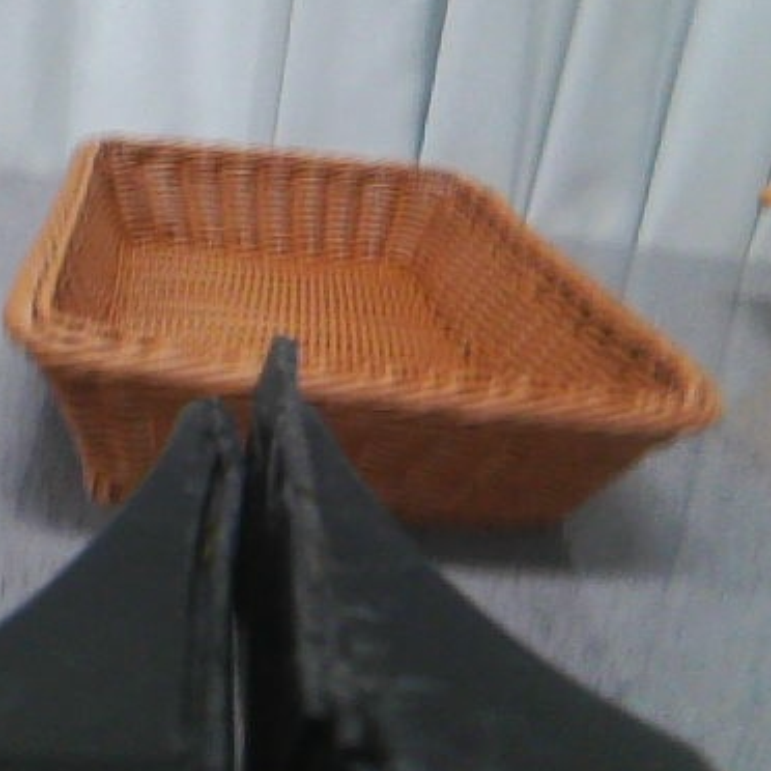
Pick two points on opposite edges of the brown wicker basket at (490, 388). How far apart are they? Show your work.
Actual span ≈ 23.9 cm
Opposite edges: (6, 312), (685, 357)
Span in the image = √((685 - 6)² + (357 - 312)²) = 680 px
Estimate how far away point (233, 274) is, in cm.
58.5
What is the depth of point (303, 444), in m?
0.105
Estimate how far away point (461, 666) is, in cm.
6.7
